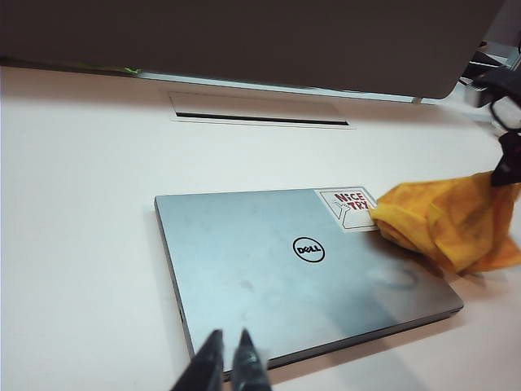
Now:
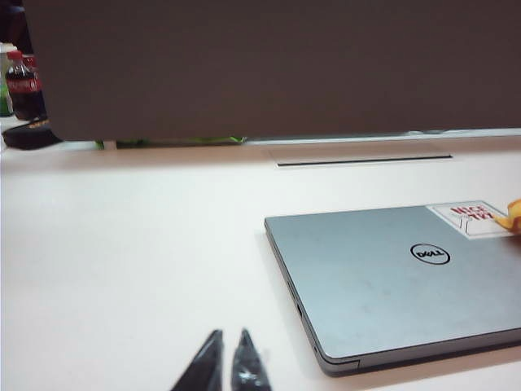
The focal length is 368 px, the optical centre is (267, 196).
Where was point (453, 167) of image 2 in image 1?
[348, 137]
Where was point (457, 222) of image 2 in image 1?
[337, 212]
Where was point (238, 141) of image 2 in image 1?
[133, 72]
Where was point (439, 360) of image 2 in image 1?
[299, 361]
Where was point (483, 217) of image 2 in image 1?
[360, 206]
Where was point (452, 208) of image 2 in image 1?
[336, 195]
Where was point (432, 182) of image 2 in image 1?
[325, 154]
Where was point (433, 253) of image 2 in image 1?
[311, 249]
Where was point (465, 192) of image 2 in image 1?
[350, 170]
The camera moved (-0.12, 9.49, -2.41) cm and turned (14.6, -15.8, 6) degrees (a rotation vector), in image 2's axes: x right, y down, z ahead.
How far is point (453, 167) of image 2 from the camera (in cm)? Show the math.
In image 1: (348, 137)
Lens distortion: small
With the camera's turn undone = (348, 137) rotated by (-14.6, 15.8, -6) degrees = (461, 216)
Shift in y = 216 - 167 = 49 px
Pixels from centre = 216 - 196 = 20 px
Depth = (focal length * move down - pixels from centre * move ahead) / shift = (368 * 9.49 - 20 * (-2.41)) / 49 = (3492.32 - (-48.2)) / 49 = 3540.52 / 49 = 72.3 cm
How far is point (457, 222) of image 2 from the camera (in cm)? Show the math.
In image 1: (337, 212)
Lens distortion: small
With the camera's turn undone = (337, 212) rotated by (-14.6, 15.8, -6) degrees = (464, 302)
Shift in y = 302 - 222 = 80 px
Pixels from centre = 302 - 196 = 106 px
Depth = (focal length * move down - pixels from centre * move ahead) / shift = (368 * 9.49 - 106 * (-2.41)) / 80 = (3492.32 - (-255.46)) / 80 = 3747.78 / 80 = 46.8 cm
